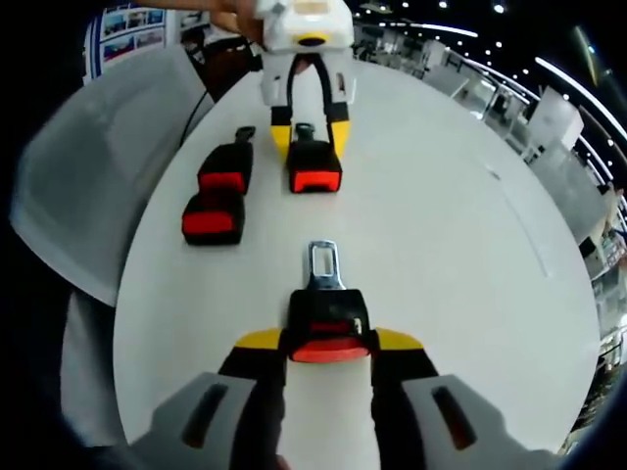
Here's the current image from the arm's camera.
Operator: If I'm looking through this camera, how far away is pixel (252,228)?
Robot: Looks like 0.173 m.
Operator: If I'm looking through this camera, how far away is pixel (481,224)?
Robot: Looks like 0.223 m.
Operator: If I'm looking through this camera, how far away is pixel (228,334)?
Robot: Looks like 0.122 m.
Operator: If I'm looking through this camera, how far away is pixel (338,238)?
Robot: Looks like 0.179 m.
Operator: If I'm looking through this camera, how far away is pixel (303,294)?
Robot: Looks like 0.129 m.
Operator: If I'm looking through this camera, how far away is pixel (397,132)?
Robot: Looks like 0.331 m.
